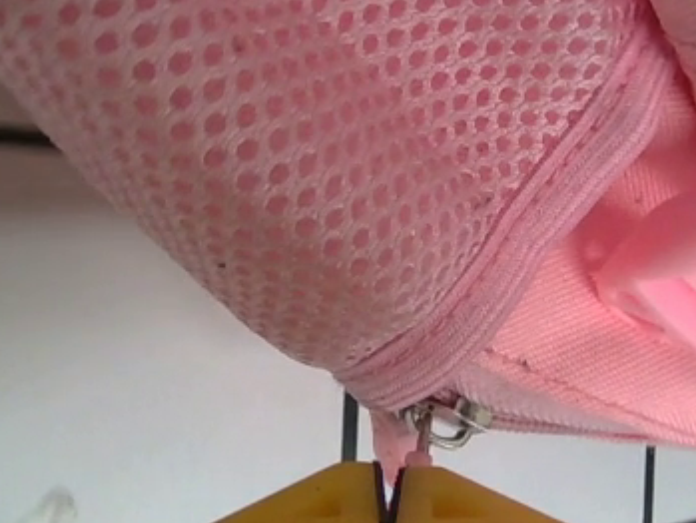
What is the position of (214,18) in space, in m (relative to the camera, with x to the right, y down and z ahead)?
(-0.012, -0.021, 0.068)

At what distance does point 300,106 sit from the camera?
7.3 cm

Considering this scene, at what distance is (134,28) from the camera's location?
65mm

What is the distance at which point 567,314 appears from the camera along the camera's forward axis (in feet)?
0.37

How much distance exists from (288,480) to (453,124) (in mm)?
112

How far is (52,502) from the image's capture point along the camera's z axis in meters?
0.15

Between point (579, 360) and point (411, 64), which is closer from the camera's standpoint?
point (411, 64)

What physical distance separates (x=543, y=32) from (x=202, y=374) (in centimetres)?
10.5

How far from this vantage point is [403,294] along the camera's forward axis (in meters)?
0.08

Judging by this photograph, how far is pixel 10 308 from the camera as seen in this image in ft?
0.47

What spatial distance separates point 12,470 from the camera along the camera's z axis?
0.480 ft

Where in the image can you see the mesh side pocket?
(310, 96)

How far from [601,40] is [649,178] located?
2.5 cm

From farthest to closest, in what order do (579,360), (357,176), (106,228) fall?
(106,228) > (579,360) > (357,176)

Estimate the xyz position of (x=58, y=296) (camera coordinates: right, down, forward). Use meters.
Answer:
(-0.054, 0.006, 0.148)

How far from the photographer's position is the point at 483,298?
8.7 cm

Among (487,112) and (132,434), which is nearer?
(487,112)

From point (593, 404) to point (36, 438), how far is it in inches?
3.90
